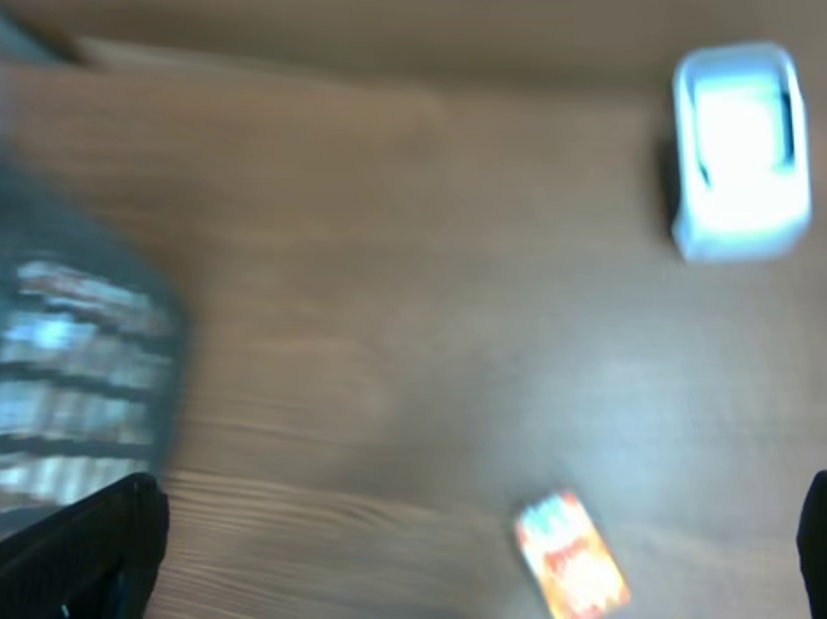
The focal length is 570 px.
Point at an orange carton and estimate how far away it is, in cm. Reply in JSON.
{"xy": [571, 560], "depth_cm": 39.4}
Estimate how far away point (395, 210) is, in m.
0.497
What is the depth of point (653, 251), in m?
0.467
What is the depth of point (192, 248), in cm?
50.3
